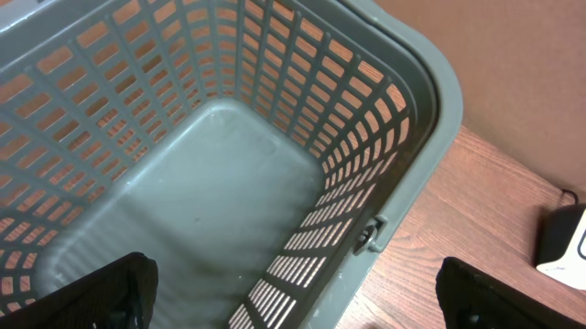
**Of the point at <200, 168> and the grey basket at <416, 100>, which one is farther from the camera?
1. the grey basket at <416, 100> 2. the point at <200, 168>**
2.

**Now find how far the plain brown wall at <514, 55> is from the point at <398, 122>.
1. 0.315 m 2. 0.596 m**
1.

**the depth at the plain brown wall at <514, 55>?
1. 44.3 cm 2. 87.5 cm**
1.

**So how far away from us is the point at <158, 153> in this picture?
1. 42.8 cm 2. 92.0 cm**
1.

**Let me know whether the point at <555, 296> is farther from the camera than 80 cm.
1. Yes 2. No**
2.

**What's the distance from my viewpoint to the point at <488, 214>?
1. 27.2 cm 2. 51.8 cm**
2.

